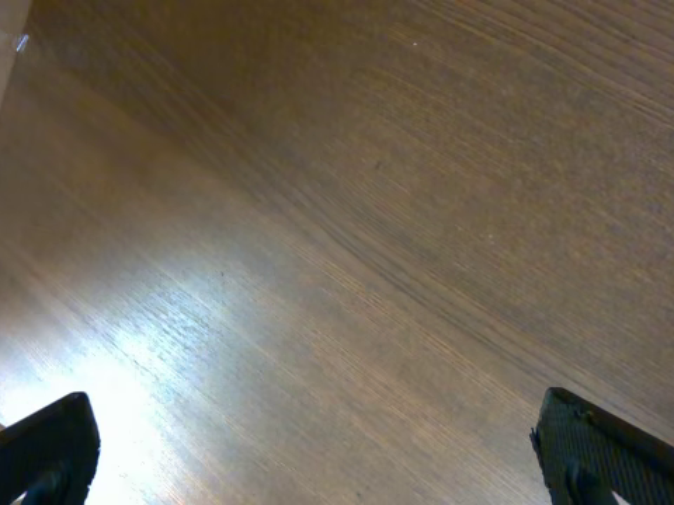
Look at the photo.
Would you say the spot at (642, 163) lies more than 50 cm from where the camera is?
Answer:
no
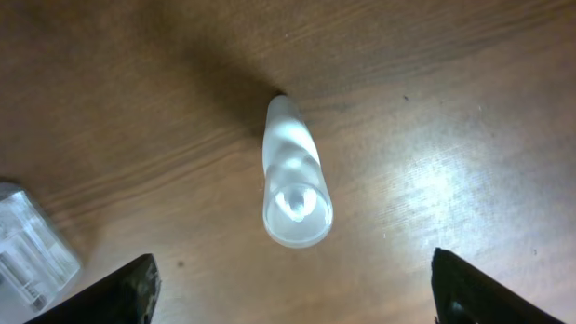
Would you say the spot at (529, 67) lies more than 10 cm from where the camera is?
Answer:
yes
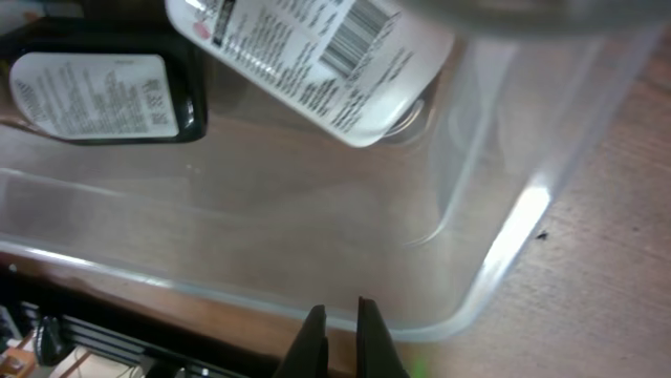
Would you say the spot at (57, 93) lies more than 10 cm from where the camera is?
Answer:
yes
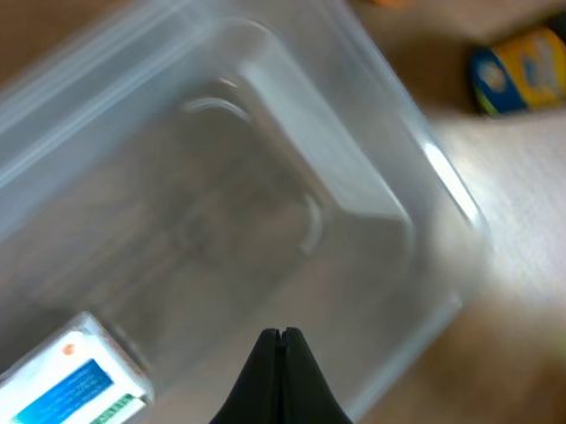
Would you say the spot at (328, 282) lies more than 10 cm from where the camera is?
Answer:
yes
